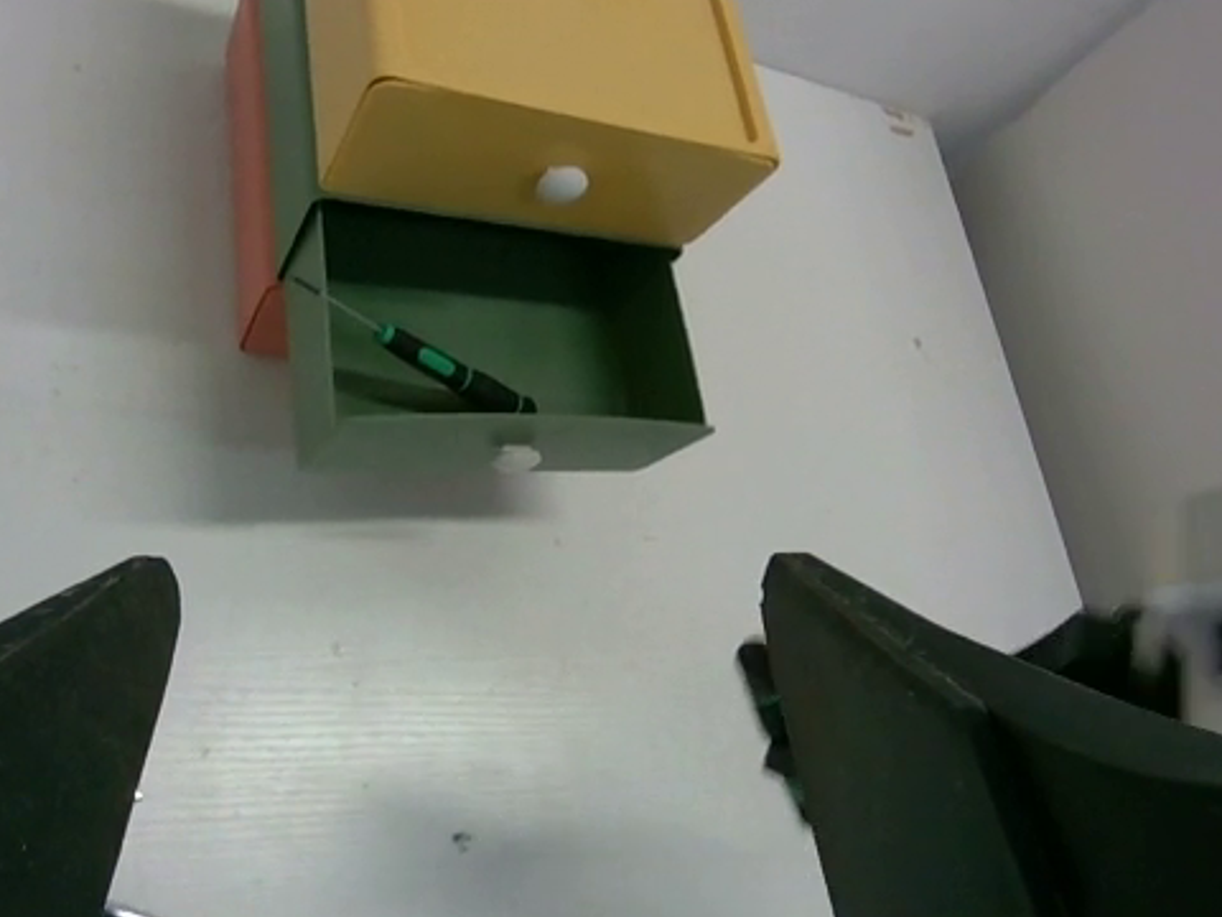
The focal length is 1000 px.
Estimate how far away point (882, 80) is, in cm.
89.5
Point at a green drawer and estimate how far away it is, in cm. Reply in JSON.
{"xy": [576, 322], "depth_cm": 54.5}
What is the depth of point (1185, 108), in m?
0.804
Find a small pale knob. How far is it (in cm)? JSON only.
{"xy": [558, 184], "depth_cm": 42.3}
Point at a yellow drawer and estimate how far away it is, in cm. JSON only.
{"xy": [525, 11], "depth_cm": 40.5}
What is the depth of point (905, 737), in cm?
9.8
